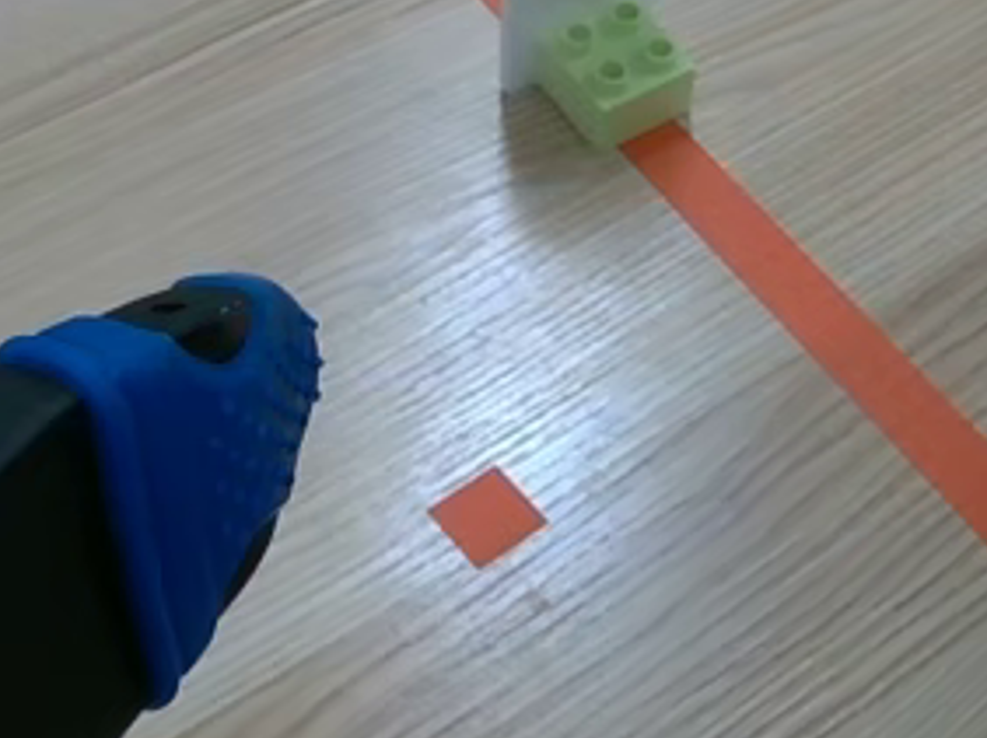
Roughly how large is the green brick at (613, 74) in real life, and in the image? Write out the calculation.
Actual span: about 3.6 cm
Endpoints: (556, 100), (677, 46)
Span in the image = sqrt((677 - 556)^2 + (100 - 46)^2) = 133 px
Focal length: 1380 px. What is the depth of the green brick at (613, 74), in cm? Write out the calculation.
Distance from the camera = focal length * actual span / span in the image = 1380 * 3.6 / 133 = 37.4 cm
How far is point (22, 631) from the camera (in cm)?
8.7
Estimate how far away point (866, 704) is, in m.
0.295
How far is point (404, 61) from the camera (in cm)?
39.6
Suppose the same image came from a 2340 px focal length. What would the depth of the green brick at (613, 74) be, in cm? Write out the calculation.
Distance from the camera = focal length * actual span / span in the image = 2340 * 3.6 / 133 = 63.3 cm
